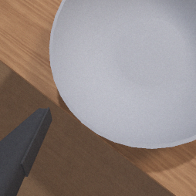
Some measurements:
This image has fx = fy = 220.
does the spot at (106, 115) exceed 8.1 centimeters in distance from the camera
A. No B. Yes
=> B
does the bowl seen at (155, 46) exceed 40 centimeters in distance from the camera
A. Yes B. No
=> B
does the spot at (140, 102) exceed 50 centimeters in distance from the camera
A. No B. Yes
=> A
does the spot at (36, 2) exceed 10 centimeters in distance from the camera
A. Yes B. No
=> A
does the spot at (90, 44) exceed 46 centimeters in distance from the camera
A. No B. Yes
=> A
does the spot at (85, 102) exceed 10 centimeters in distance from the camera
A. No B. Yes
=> B
